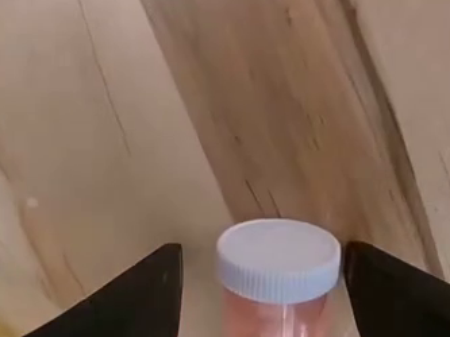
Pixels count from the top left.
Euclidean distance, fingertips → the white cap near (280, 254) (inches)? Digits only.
0.4
